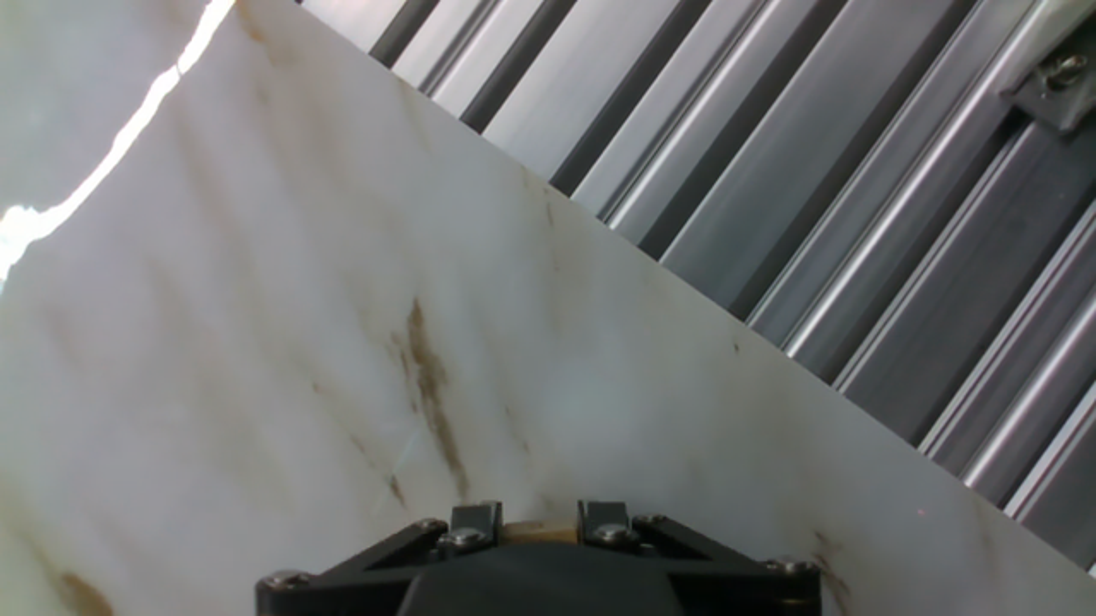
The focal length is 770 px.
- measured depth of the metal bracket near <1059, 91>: 28cm
